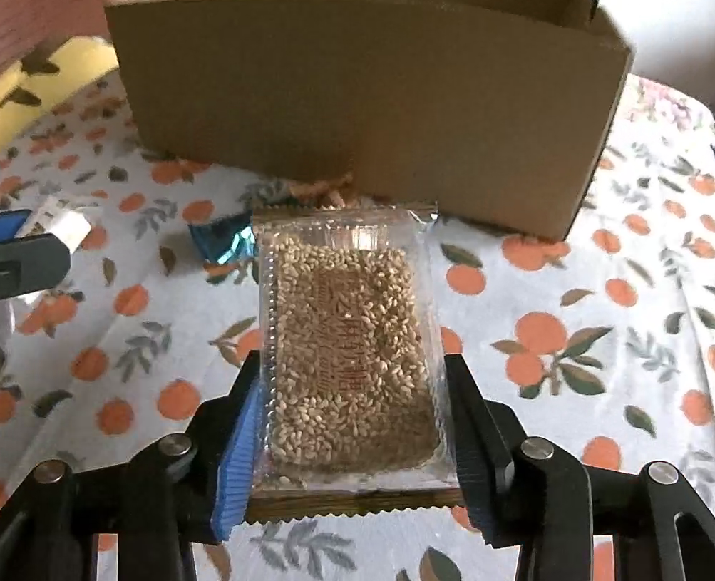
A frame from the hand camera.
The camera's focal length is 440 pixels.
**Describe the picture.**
A black gripper has a clear packet of small tan seeds between its jaws, over a white tablecloth printed with orange fruit and leaves, with a brown cardboard box and a shiny blue wrapper behind it.

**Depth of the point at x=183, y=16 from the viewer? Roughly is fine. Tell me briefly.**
The camera depth at the point at x=183, y=16 is 192 mm.

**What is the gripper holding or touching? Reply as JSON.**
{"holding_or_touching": "clear packet of sesame-like seeds"}

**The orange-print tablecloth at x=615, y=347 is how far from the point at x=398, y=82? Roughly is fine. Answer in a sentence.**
The estimated distance from the orange-print tablecloth at x=615, y=347 to the point at x=398, y=82 is 169 mm.

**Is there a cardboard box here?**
Yes, a brown one.

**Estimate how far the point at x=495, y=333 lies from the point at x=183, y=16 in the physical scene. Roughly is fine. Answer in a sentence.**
The actual distance between the point at x=183, y=16 and the point at x=495, y=333 is close to 233 mm.

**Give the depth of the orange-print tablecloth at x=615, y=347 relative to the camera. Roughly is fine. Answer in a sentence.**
From the lens, the orange-print tablecloth at x=615, y=347 is about 192 mm away.

